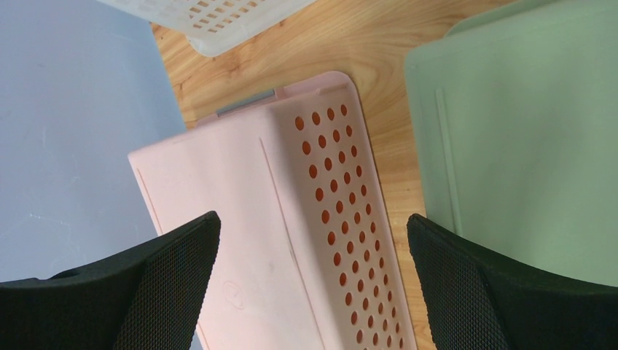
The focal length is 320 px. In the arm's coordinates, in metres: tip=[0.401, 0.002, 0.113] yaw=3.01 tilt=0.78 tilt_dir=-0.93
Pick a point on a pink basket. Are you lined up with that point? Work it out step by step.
Pink basket: pixel (271, 165)
Where the gripper would land if it went straight down: (394, 166)
Offset right in the image ≈ -0.041 m
Offset up in the image ≈ 0.014 m
Image right, in the arm's axes = (cos(yaw), sin(yaw)) = (cos(3.01), sin(3.01)) = (-0.991, 0.131)
Image up, in the arm's axes = (-sin(yaw), cos(yaw)) = (-0.131, -0.991)
Move = offset right × image right + offset up × image up = -0.041 × (-0.991, 0.131) + 0.014 × (-0.131, -0.991) = (0.039, -0.019) m
New position = tip + move = (0.401, 0.002) + (0.039, -0.019) = (0.440, -0.017) m
Distance to move = √(0.039² + (-0.019)²) = 0.043 m
Lined up (within 0.02 m)? 0.043 ≥ 0.02, so no
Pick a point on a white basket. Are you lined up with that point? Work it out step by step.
White basket: pixel (217, 22)
Where the gripper would land if it went straight down: (394, 166)
Offset right in the image ≈ -0.148 m
Offset up in the image ≈ 0.100 m
Image right, in the arm's axes = (cos(yaw), sin(yaw)) = (cos(3.01), sin(3.01)) = (-0.991, 0.131)
Image up, in the arm's axes = (-sin(yaw), cos(yaw)) = (-0.131, -0.991)
Move = offset right × image right + offset up × image up = -0.148 × (-0.991, 0.131) + 0.100 × (-0.131, -0.991) = (0.134, -0.118) m
New position = tip + move = (0.401, 0.002) + (0.134, -0.118) = (0.535, -0.116) m
Distance to move = √(0.134² + (-0.118)²) = 0.179 m
Lined up (within 0.02 m)? 0.179 ≥ 0.02, so no
